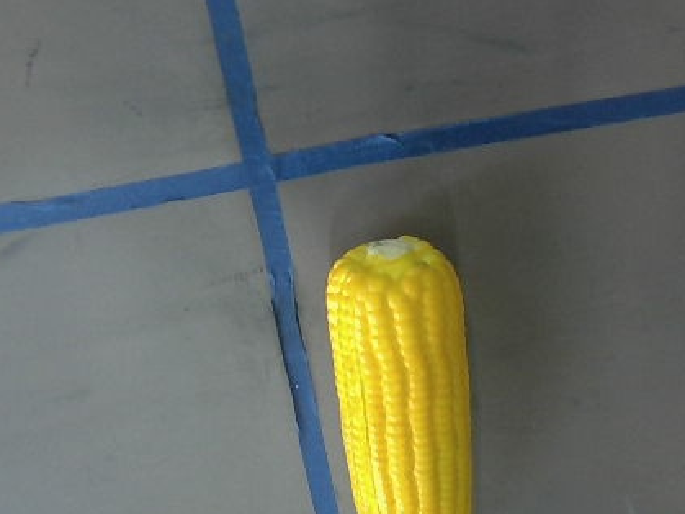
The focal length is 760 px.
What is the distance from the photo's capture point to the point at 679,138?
28.7cm

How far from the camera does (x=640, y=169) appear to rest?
0.951ft

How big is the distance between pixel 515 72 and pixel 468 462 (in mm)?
149

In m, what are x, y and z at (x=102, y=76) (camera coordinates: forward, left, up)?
(0.274, 0.085, 0.064)

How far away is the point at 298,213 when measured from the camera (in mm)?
292

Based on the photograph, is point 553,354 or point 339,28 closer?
point 339,28

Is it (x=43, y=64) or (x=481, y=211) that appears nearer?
(x=43, y=64)

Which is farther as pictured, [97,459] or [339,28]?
[97,459]

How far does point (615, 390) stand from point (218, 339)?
17.0cm

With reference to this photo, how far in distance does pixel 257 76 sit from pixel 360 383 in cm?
11.7

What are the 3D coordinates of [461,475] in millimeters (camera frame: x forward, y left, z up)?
(288, -46, -84)

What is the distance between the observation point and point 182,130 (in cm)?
28.0

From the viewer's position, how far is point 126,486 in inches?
12.76

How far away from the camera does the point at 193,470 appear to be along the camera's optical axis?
324 mm

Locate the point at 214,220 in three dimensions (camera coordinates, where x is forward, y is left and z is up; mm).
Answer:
(291, 48, 14)

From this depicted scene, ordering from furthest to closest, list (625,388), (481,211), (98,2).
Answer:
(625,388) > (481,211) > (98,2)

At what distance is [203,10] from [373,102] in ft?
0.221

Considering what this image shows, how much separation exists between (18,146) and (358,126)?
123mm

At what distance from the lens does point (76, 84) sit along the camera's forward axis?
0.274 meters

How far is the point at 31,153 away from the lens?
28.1 centimetres

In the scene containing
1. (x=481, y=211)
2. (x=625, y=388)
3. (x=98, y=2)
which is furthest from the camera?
(x=625, y=388)

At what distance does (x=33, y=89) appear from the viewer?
0.899ft

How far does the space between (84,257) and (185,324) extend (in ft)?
0.150
